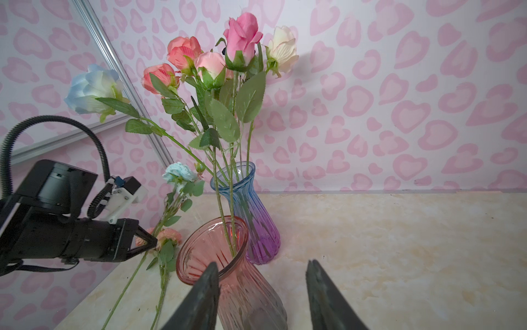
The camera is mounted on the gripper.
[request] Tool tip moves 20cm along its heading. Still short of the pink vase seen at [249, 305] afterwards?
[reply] no
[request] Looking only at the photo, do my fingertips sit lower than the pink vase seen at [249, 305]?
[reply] no
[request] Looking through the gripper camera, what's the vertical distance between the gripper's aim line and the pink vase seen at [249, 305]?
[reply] 18.8cm down
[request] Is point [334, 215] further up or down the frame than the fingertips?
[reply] up
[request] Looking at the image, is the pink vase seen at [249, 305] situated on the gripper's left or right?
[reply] left
